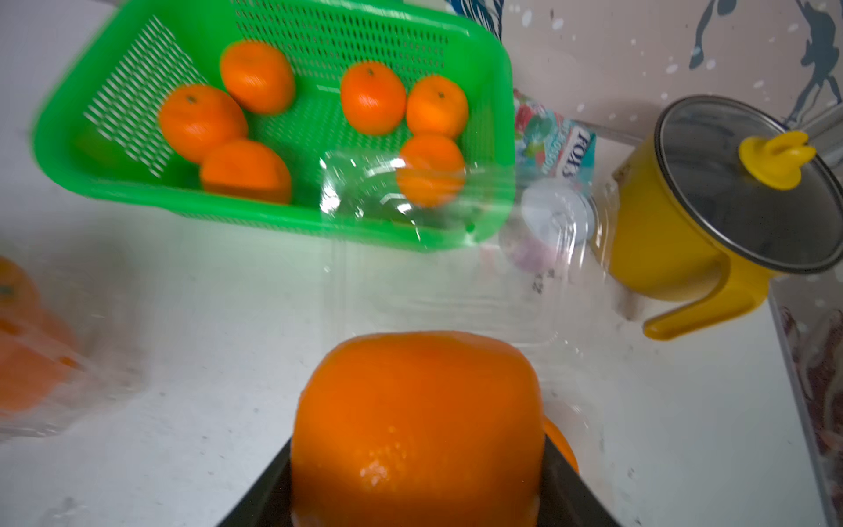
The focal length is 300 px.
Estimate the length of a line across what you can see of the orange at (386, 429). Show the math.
True size ≈ 5.9 cm
Endpoints: (293, 429), (542, 429)
Size in the image = 542 - 293 = 249 px
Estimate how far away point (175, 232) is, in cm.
30.3
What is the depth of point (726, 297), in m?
0.226
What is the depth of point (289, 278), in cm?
30.0
